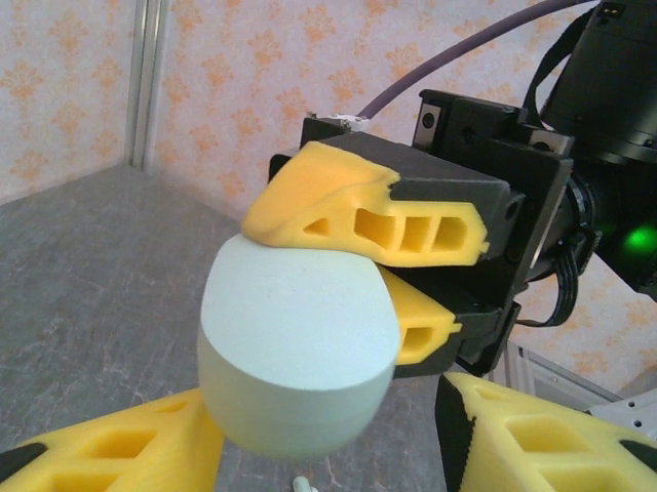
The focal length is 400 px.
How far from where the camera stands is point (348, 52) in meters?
0.598

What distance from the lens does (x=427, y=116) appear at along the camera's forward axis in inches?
6.26

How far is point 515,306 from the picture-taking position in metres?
0.147

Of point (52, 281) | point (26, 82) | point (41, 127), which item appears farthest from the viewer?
point (41, 127)

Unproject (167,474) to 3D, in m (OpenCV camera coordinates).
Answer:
(-0.025, 0.036, 0.063)

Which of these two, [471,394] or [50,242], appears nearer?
[471,394]

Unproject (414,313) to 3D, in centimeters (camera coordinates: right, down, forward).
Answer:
(2.7, 2.0, 12.2)

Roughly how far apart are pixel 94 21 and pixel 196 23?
0.484ft

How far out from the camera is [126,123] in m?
0.737

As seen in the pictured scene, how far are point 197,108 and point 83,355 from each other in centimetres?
46.5

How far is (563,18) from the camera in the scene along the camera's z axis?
0.498 m

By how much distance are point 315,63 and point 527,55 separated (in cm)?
29.7

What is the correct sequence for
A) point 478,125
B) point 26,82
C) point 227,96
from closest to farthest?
point 478,125 < point 26,82 < point 227,96

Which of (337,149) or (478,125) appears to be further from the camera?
(478,125)

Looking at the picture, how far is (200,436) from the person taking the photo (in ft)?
0.248

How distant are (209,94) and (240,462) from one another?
57.6cm

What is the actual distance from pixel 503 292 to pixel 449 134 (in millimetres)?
59

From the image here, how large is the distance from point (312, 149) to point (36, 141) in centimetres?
64.3

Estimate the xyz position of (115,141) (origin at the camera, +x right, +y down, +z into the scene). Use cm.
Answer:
(-38.2, -19.3, 73.6)

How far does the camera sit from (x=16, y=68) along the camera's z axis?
1.691 ft

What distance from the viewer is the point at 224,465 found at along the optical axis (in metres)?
0.386

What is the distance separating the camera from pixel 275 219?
9.6 cm

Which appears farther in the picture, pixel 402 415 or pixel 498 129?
pixel 402 415
